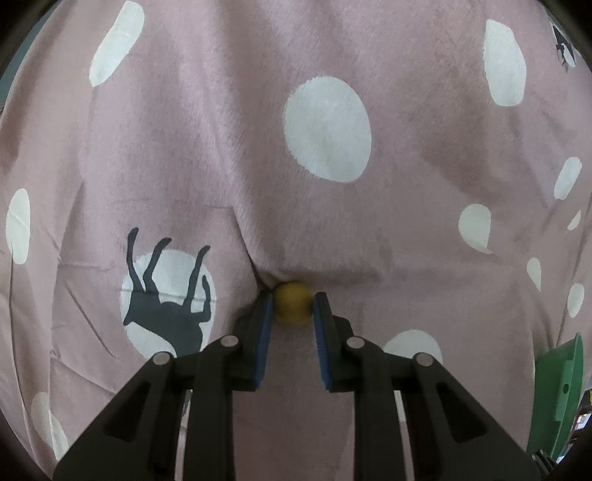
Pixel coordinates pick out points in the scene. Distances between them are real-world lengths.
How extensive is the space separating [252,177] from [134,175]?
6.9cm

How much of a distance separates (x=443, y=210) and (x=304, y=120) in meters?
0.15

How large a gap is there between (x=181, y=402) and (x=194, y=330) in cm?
5.0

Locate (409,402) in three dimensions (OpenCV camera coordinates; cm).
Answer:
(3.8, 5.4, 5.6)

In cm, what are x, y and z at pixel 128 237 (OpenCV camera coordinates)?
(-9.5, -0.3, 10.2)

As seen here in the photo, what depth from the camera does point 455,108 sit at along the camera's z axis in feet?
0.38

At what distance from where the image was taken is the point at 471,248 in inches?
6.69

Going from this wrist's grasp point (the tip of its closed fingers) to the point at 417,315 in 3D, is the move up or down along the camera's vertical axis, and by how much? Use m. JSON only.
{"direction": "down", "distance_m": 0.020}

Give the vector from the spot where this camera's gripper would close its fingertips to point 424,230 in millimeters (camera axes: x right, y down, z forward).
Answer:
(96, -44, 21)

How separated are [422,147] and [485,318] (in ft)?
0.54

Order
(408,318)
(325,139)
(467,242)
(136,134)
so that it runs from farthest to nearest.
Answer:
(467,242) → (408,318) → (325,139) → (136,134)

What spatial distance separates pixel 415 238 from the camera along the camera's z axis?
0.469ft

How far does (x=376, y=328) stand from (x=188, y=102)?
176mm

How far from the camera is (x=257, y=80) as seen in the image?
0.304ft

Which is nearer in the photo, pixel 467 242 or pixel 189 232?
pixel 189 232

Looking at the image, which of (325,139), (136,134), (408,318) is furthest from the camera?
(408,318)

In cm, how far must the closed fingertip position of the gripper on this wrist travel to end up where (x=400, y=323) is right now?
7.9

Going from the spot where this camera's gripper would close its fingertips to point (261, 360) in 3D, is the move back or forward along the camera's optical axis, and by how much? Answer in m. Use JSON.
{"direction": "back", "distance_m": 0.054}

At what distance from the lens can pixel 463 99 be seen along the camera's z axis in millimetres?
107

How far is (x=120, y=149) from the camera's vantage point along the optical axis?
0.300 feet

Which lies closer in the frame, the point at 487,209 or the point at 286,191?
the point at 286,191

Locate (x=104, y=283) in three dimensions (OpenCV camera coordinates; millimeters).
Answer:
(-118, 26, 101)

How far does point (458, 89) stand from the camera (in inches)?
4.02

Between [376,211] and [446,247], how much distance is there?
0.248ft

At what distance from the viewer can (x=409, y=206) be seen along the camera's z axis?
0.494ft

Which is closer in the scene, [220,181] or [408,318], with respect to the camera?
[220,181]

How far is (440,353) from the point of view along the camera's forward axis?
13.6cm
